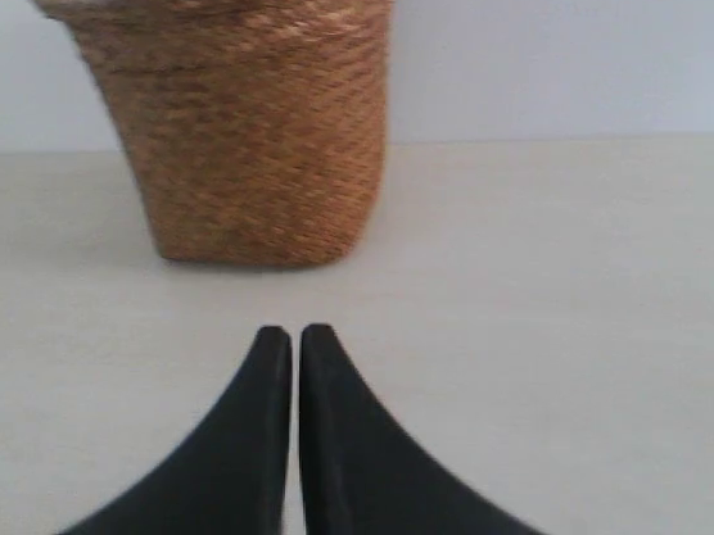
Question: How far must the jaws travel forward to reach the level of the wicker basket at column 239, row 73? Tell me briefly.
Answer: 264 millimeters more.

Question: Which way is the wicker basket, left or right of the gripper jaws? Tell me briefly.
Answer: Confirmed: left.

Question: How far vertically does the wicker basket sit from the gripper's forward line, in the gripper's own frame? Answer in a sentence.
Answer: Go 14 millimeters up.

